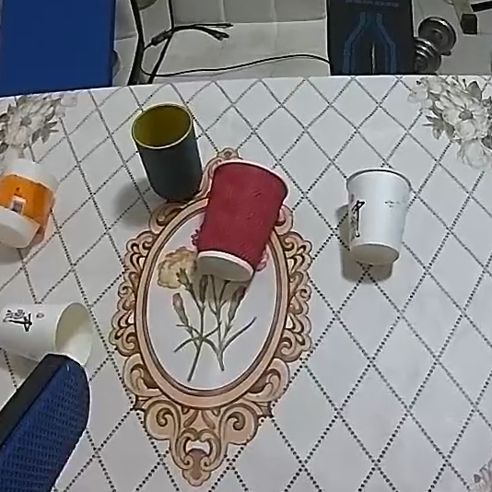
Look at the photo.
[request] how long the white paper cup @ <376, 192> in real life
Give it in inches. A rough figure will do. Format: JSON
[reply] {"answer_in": 4}
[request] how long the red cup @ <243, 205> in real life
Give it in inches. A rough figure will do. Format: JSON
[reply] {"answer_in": 5}
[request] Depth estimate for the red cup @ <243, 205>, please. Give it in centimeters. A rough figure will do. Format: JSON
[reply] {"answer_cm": 58}
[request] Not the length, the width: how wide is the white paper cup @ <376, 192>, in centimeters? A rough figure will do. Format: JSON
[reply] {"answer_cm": 6}
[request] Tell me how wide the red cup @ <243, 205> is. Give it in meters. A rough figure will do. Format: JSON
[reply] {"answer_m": 0.07}
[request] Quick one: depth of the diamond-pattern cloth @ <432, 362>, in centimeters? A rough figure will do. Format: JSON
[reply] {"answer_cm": 54}
